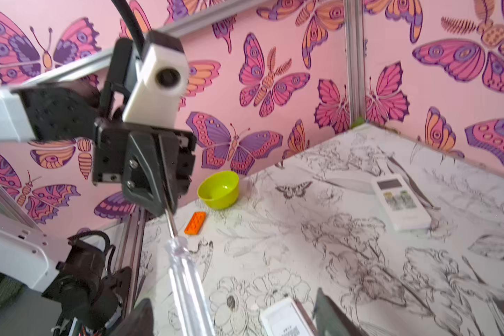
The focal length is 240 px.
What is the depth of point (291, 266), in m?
0.414
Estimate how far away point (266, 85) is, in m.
0.658
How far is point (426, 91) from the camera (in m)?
0.529
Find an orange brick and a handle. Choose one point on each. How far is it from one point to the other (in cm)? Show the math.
Orange brick: at (195, 222), depth ≈ 57.8 cm
Handle: at (191, 306), depth ≈ 12.5 cm
Difference in the image plane ≈ 8.3 cm
Depth difference = 57.8 - 12.5 = 45.3 cm
Straight-line distance = √(difference in the image plane² + depth difference²) = √(8.3² + 45.3²) = 46.1 cm
